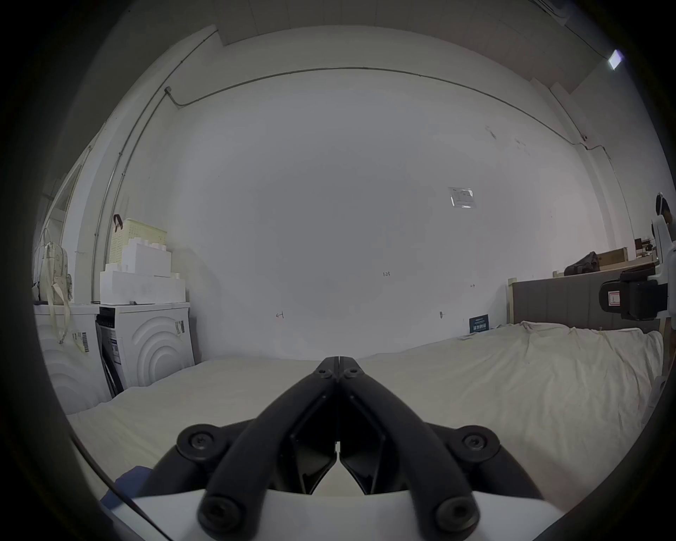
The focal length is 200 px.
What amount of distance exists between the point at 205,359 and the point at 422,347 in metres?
1.412

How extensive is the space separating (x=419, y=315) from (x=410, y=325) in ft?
0.271

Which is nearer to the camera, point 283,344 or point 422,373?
point 422,373

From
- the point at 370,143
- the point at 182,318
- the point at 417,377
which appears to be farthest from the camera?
the point at 370,143

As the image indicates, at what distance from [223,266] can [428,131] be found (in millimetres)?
1874

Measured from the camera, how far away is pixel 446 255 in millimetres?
1175

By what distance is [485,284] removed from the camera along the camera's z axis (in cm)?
115.5

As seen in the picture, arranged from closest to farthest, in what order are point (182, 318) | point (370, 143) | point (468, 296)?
point (182, 318)
point (468, 296)
point (370, 143)

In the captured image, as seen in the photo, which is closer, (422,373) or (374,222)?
(422,373)

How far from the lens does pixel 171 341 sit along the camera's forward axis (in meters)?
0.800

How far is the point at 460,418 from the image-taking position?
1.185ft

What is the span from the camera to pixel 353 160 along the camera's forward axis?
1237 mm

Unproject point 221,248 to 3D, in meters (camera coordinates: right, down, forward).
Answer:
(-0.773, -0.152, 1.172)

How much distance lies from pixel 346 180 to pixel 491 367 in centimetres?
128.9

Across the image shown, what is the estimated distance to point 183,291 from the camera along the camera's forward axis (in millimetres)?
1047

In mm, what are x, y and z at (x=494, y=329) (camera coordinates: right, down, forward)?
(1022, 382, 1018)

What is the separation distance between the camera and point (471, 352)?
77.6 cm

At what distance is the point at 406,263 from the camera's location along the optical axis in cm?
116.6

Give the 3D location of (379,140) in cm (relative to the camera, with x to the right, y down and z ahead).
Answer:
(30.3, -97.1, 126.1)

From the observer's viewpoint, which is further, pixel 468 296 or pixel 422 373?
pixel 468 296

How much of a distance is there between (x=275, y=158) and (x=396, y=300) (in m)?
1.267

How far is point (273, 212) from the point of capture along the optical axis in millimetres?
1194

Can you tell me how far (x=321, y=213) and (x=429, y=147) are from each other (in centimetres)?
102.3
